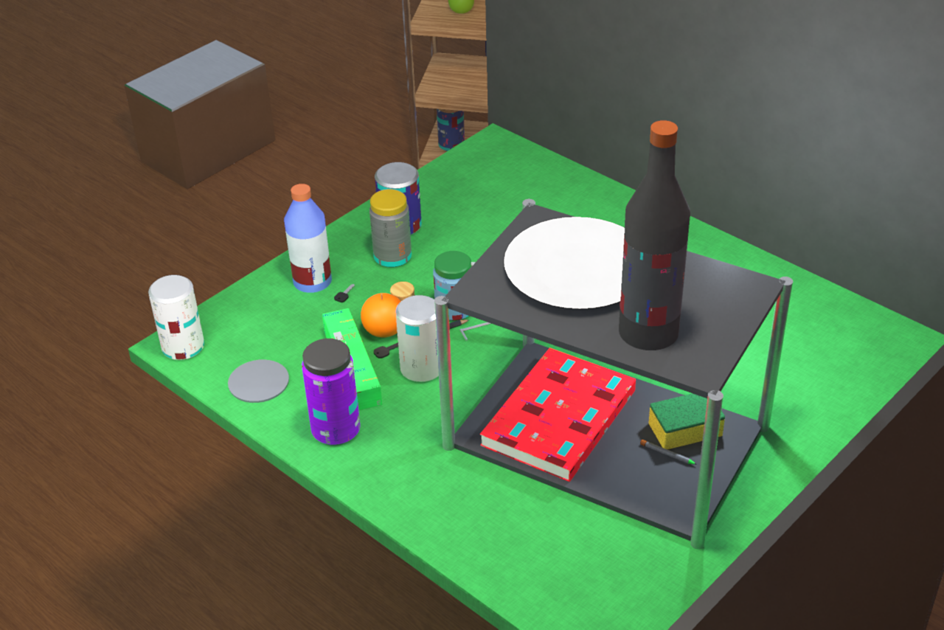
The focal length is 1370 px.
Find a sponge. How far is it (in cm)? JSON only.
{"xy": [680, 420], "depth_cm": 191.3}
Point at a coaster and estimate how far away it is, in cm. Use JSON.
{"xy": [258, 381], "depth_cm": 206.6}
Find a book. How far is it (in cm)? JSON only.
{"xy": [558, 414], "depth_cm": 195.4}
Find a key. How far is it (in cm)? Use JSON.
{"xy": [384, 350], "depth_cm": 211.1}
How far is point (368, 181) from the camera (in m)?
3.967
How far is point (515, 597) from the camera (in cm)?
174.8
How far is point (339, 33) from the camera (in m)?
4.642
